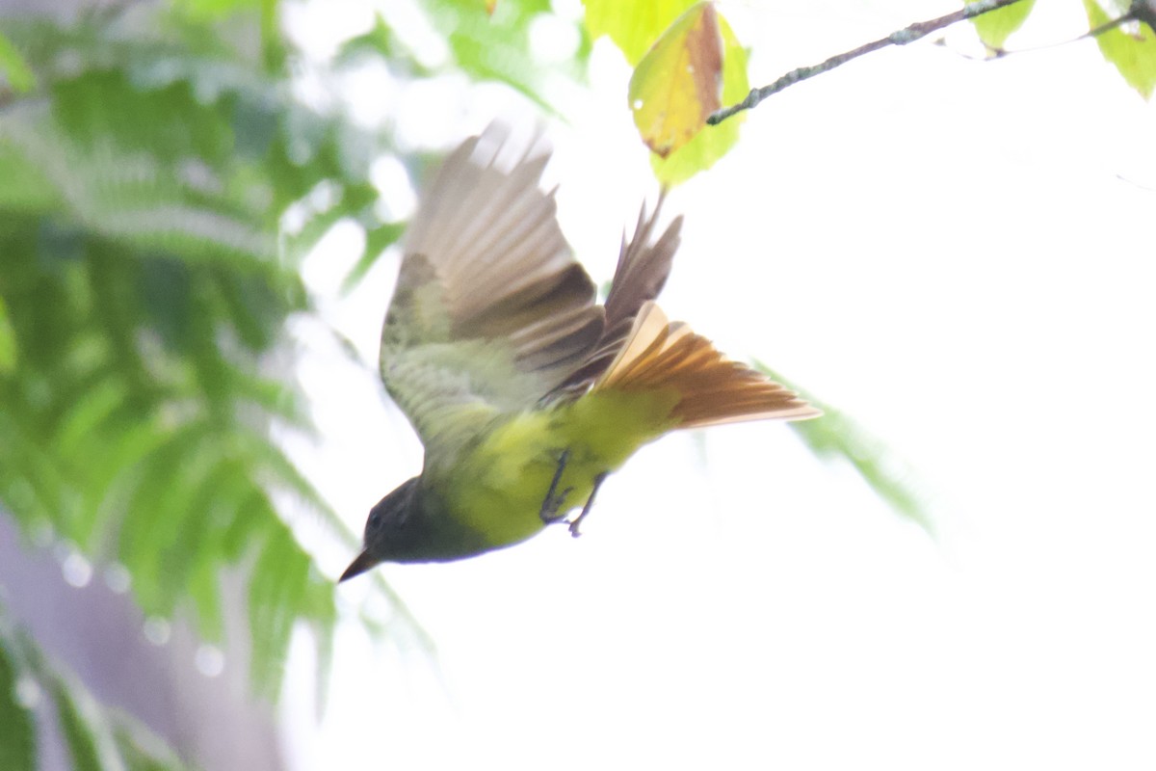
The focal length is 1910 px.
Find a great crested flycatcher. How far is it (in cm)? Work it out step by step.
Pixel: (532, 366)
Opposite edges: (462, 557), (545, 155)
Apparent size = √((545 - 462)² + (557 - 155)²) = 410 px
Physical size ≈ 15.5 cm
Distance = focal length × physical size / apparent size = 1910 × 15.5 / 410 = 72.2 cm
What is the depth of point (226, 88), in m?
1.049
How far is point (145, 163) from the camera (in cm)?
108.6
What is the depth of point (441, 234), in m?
0.785
